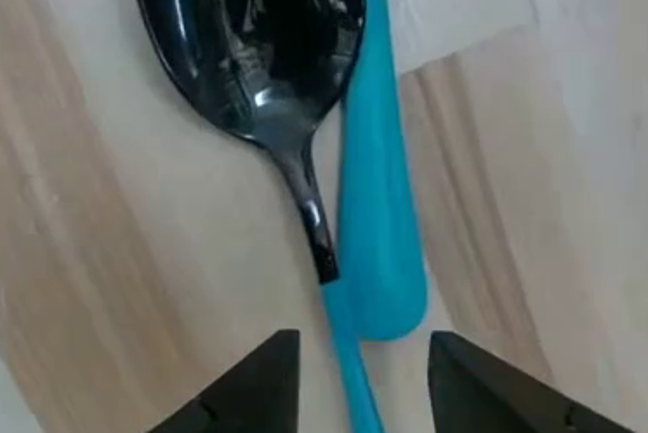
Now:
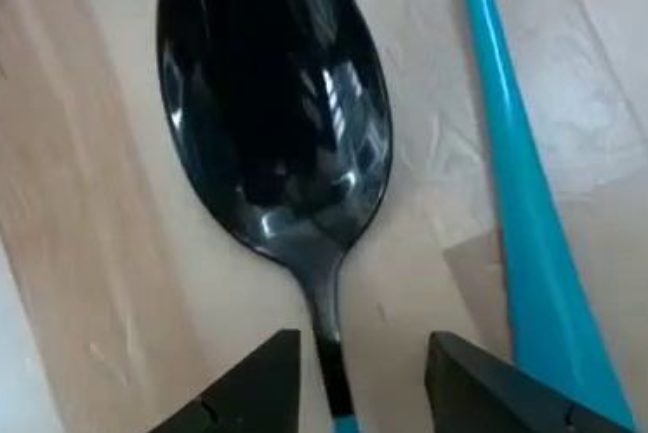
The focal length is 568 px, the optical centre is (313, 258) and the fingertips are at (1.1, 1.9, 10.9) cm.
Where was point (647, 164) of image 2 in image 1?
[530, 21]
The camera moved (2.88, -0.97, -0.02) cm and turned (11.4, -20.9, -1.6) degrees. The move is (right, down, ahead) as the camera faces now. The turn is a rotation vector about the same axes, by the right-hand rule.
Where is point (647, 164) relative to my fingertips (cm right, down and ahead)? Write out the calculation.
Match in image 1: (530, 21)
Lens distortion: small
With the camera's turn undone = (530, 21) rotated by (-11.4, 20.9, 1.6) degrees = (800, 116)
Parallax in x = 800 − 647 = 153 px
Pixels from centre = 800 − 313 = 487 px
Depth = (focal length × move right − pixels from centre × move ahead) / parallax = (568 × 2.88 − 487 × (-0.02)) / 153 = (1635.84 − (-9.74)) / 153 = 1645.58 / 153 = 10.8 cm
Right of the camera = (x − centre x) × depth / focal length = (647 − 313) × 10.8 / 568 = 6.4 cm
Down from the camera = (y − centre y) × depth / focal length = (164 − 258) × 10.8 / 568 = -1.8 cm
Offset = (right, down, depth) − fingertips = (6.4, -1.8, 10.8) − (1.1, 1.9, 10.9) = (5.3, -3.7, -0.1) cm
Would closing now pinch that exact spot? no
